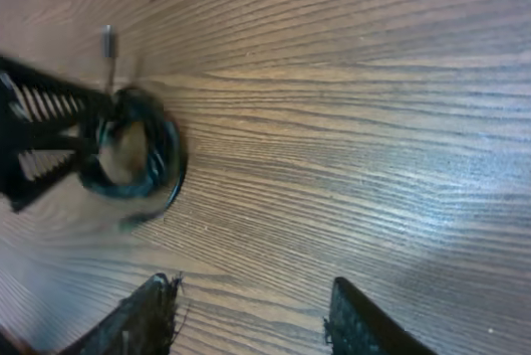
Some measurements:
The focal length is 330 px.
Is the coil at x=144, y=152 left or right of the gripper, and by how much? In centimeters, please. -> 11.4 cm left
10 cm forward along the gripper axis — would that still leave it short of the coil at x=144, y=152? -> yep
